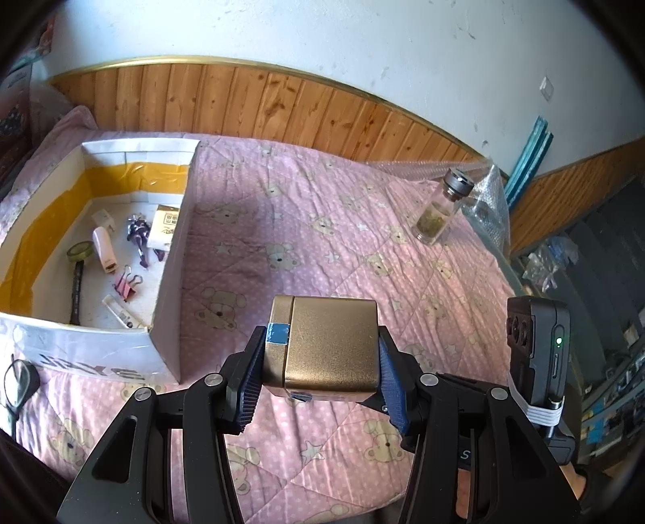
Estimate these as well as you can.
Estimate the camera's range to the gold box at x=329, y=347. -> Somewhere near 10.4 centimeters.
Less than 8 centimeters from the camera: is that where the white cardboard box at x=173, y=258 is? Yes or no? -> no
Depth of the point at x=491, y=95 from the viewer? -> Approximately 56.2 centimeters.
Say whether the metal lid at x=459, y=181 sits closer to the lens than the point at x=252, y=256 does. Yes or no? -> no
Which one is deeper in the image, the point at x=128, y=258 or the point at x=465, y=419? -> The point at x=128, y=258 is farther.
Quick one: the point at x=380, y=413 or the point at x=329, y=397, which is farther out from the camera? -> The point at x=380, y=413 is the farther one.
